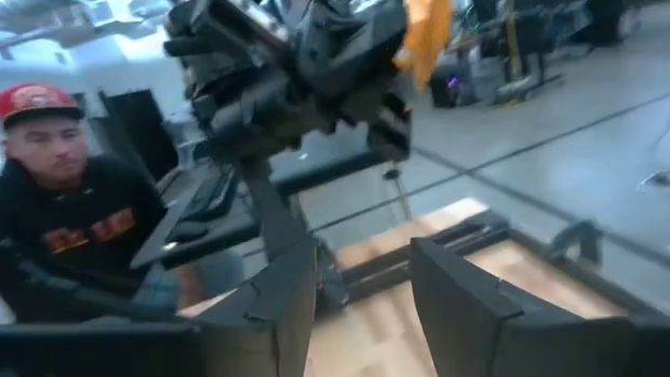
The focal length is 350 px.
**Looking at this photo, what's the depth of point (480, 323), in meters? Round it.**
0.07

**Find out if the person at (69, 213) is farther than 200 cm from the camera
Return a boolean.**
false

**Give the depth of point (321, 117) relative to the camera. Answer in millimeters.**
241

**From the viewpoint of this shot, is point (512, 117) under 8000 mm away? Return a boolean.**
true

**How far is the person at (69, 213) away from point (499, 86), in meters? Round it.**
4.62

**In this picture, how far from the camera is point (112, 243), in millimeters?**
1055

